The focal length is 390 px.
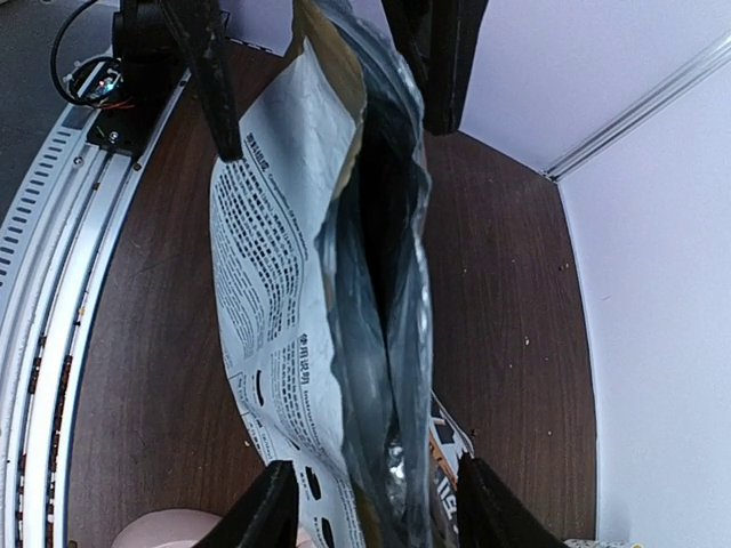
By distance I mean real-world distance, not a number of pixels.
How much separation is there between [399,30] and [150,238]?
31.9cm

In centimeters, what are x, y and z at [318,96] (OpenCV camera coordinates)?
(-1.6, -5.4, 11.2)

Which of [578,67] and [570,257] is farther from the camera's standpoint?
[570,257]

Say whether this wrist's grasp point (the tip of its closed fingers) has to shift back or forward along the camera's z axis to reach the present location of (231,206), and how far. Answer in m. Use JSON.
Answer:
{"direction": "forward", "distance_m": 0.085}

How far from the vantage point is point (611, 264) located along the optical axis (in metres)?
0.622

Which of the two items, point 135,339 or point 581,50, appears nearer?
point 135,339

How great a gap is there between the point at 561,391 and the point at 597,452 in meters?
0.154

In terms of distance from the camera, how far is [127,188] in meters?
0.336

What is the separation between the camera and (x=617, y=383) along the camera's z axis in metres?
0.552

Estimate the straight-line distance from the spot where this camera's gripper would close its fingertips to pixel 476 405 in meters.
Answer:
0.385

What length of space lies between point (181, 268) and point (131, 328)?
74mm

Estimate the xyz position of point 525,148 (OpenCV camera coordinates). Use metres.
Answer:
(0.326, -0.258, 0.745)

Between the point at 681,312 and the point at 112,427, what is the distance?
747mm

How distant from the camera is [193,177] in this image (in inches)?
14.83

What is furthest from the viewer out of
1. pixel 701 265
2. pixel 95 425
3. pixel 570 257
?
pixel 570 257

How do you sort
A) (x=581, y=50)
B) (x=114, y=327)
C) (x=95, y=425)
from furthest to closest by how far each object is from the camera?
(x=581, y=50) → (x=114, y=327) → (x=95, y=425)

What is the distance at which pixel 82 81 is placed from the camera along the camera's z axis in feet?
1.123

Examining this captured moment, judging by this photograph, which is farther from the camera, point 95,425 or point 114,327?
point 114,327

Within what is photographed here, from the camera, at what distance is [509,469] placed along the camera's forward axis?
42.8 centimetres

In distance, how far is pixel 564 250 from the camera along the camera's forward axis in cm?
66.2

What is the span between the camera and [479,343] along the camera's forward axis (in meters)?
0.476

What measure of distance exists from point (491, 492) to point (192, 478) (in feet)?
0.987

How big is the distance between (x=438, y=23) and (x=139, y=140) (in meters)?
0.379

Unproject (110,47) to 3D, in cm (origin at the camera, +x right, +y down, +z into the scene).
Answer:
(-34.5, -29.7, 37.2)

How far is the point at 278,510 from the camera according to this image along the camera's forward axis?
0.073m

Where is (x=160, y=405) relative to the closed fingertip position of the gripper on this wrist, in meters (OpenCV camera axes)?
(-0.183, 0.061, 0.194)

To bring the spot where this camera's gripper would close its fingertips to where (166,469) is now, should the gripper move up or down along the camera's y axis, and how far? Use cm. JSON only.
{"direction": "down", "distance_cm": 11.4}
